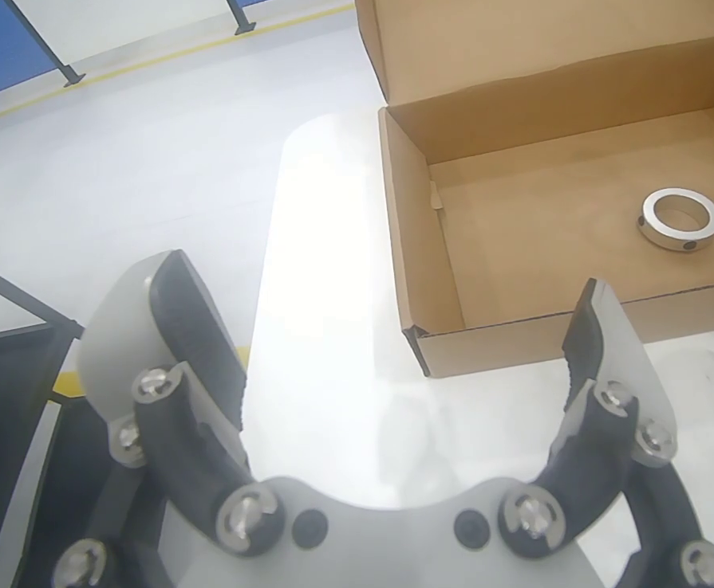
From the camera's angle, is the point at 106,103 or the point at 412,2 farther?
the point at 106,103

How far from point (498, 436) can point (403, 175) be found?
0.187m

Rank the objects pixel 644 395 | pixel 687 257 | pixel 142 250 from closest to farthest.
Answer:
1. pixel 644 395
2. pixel 687 257
3. pixel 142 250

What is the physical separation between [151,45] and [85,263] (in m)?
2.128

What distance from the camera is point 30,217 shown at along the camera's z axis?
1986 millimetres

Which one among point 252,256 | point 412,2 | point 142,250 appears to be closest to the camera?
point 412,2

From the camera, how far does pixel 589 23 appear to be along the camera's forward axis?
28.2cm

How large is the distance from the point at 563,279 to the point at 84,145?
2823 millimetres

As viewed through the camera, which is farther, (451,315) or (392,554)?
(451,315)

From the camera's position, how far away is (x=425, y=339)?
0.651 ft

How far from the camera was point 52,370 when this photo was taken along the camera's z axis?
2.417ft

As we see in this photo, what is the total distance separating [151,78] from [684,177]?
3217mm

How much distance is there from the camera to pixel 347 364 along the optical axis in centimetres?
27.5

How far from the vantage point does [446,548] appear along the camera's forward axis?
2.28 inches

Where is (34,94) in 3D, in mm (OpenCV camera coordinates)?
(-2645, -1626, 3089)

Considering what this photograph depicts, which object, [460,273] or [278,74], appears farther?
[278,74]

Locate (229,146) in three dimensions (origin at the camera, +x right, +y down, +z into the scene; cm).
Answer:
(-61.6, -71.3, 184.9)

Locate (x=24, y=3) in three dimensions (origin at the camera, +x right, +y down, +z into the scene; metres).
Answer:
(-2.332, -2.009, 2.512)

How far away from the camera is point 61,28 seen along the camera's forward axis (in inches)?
105.67

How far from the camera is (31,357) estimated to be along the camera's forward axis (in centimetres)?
75.9

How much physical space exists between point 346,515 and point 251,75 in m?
2.641

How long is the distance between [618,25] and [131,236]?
1.804m

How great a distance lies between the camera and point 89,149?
7.312ft
